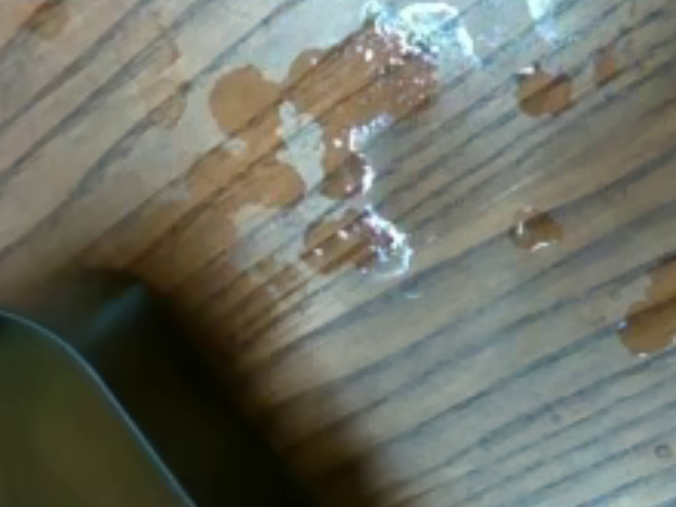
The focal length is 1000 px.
Q: Guess how far the point at (397, 96) is from the lens. Measure in centimeters. Just the number.
A: 18.7
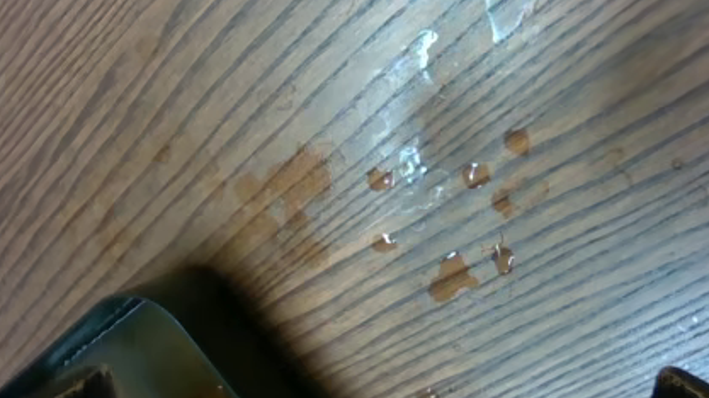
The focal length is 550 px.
Q: Guess how far the point at (250, 123) is from the lens. Measure in centimeters. Just the number.
A: 22.2
